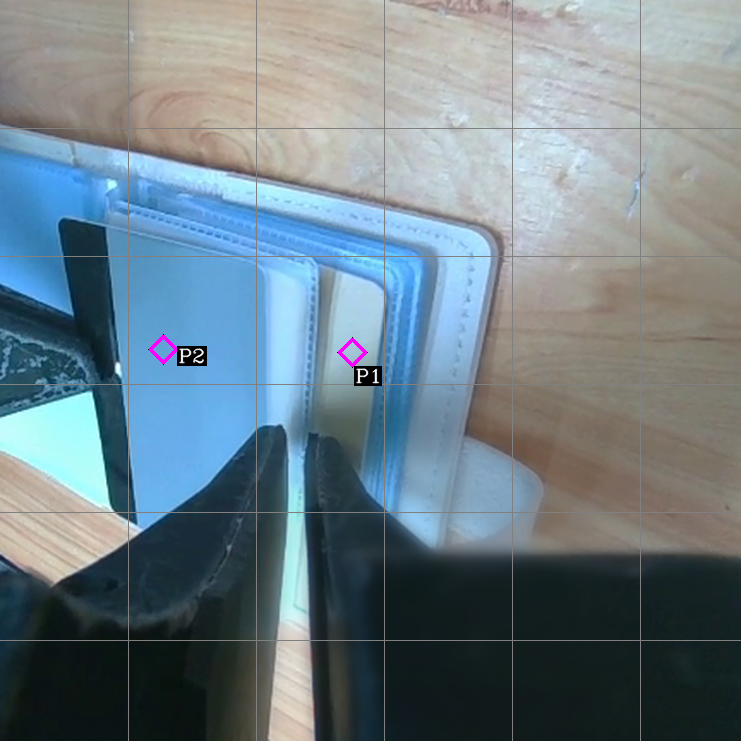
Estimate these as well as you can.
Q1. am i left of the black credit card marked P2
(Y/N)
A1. N.

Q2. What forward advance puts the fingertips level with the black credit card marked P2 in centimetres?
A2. Something like 2.7 centimeters.

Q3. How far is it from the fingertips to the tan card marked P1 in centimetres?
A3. Looks like 2.3 centimeters.

